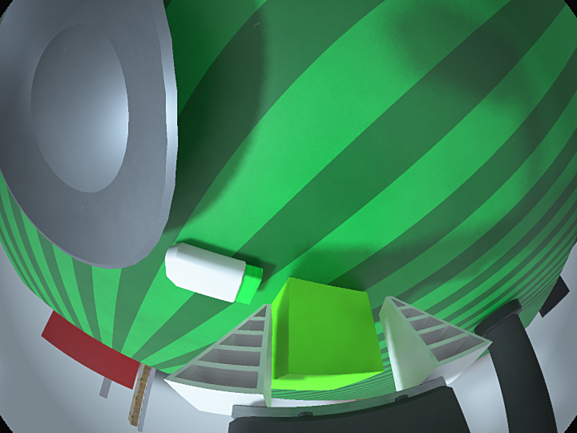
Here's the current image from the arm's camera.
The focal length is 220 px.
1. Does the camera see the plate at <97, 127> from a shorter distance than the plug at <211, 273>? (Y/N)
Y
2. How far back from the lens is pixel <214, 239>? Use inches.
around 3.8 in
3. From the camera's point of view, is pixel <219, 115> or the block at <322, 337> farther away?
the block at <322, 337>
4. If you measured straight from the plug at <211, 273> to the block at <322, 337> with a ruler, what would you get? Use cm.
around 6.0 cm
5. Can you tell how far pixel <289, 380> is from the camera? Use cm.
around 8.3 cm
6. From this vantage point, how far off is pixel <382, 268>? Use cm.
around 11.0 cm
